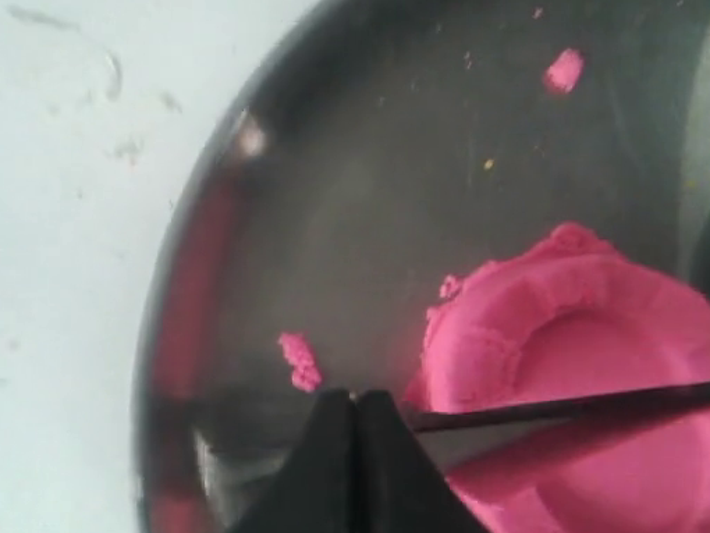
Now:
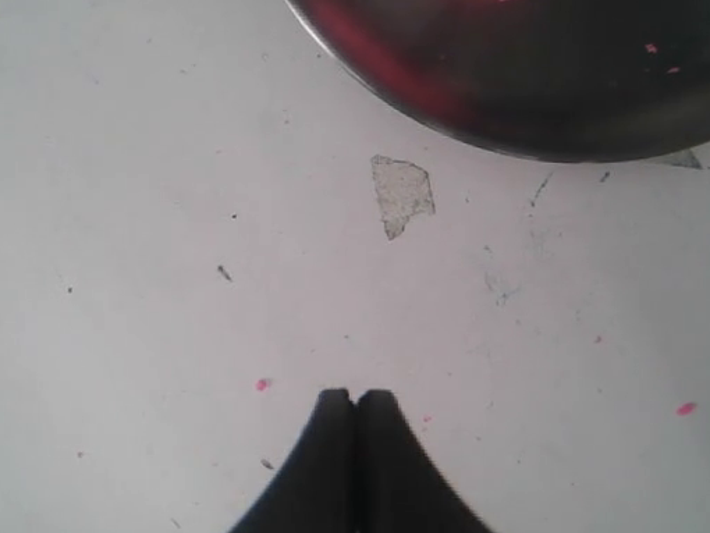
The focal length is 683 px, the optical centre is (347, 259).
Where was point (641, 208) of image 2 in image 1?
out of view
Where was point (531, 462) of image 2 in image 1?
out of view
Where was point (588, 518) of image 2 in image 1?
out of view
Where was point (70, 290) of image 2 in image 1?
out of view
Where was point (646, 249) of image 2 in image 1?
out of view
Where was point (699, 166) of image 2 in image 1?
out of view
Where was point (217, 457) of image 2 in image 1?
out of view
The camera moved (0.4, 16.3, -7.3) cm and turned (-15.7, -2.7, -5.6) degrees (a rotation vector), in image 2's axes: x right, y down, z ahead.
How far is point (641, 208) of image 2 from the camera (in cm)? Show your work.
In image 1: out of view, so can't triangulate
Depth by eye ≈ 26.7 cm
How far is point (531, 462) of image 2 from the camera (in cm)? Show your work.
In image 1: out of view, so can't triangulate
Depth by eye ≈ 27.0 cm
